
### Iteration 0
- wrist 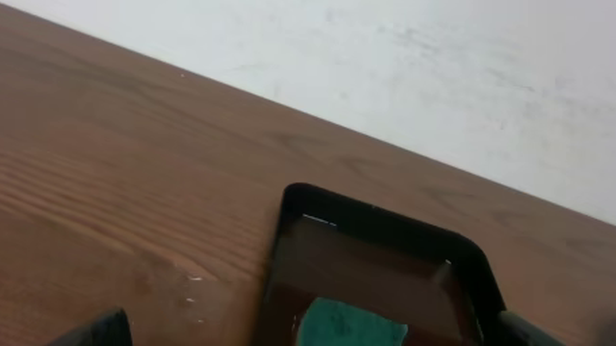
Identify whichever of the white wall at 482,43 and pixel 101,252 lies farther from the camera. The white wall at 482,43.
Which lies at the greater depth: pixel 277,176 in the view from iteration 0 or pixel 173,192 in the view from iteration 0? Pixel 277,176 in the view from iteration 0 is further.
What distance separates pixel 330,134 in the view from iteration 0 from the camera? Close to 574 mm.

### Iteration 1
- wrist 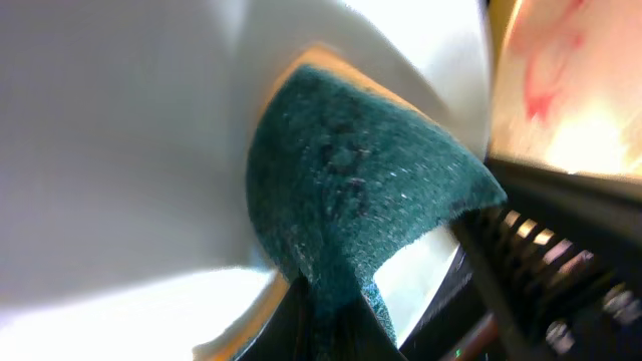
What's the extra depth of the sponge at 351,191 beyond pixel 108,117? The sponge at 351,191 is 32 mm farther back.

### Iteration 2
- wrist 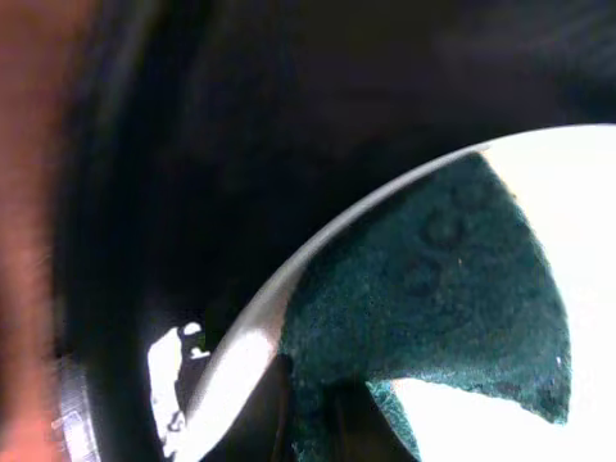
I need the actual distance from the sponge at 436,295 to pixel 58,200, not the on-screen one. Just about 94 mm.
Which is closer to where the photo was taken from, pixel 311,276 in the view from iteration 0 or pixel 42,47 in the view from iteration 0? Pixel 311,276 in the view from iteration 0 is nearer.

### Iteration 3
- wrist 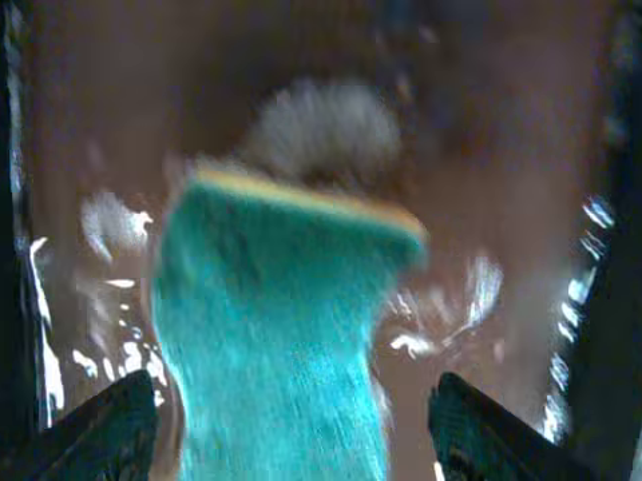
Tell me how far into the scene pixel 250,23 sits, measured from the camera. It's roughly 122 mm from the lens.
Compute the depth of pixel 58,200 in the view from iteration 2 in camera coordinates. 90 mm.

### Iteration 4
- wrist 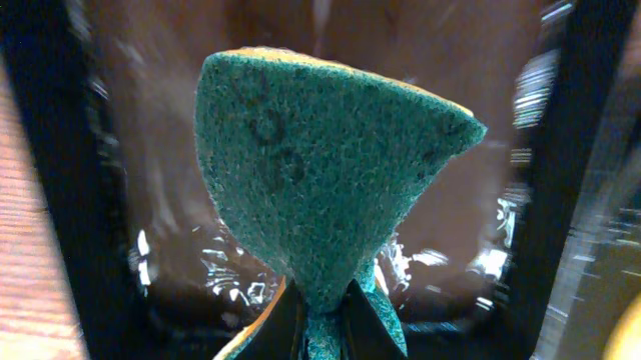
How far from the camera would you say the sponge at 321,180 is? Its depth is about 70 mm.
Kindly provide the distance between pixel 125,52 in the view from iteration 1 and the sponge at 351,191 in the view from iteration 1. About 63 mm apart.

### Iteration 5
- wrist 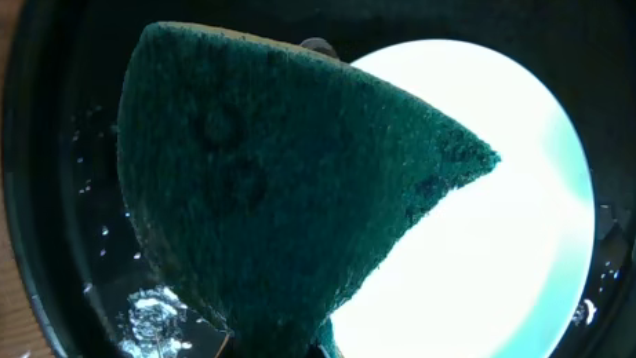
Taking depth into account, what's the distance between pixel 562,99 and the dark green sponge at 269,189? It comes to 232 mm.
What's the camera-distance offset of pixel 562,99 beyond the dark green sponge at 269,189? About 181 mm.
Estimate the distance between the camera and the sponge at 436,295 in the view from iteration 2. I'd say 112 mm.
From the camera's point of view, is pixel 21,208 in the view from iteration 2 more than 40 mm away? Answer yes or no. yes
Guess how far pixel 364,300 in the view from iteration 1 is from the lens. Roughly 79 mm.
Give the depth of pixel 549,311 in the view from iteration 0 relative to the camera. Somewhere near 414 mm.
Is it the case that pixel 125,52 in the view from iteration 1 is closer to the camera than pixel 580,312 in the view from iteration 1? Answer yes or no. yes
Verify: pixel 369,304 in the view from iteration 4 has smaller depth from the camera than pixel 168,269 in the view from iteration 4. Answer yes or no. yes
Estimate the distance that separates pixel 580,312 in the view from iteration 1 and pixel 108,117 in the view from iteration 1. My estimate is 126 mm.
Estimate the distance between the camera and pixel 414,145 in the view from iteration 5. The depth is 82 mm.
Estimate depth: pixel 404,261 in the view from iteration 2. 110 mm.
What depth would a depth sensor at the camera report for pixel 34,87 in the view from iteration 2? I'd estimate 83 mm.
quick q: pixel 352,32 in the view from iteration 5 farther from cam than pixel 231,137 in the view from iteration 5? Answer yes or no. yes
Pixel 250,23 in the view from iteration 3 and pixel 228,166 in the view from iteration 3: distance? roughly 41 mm
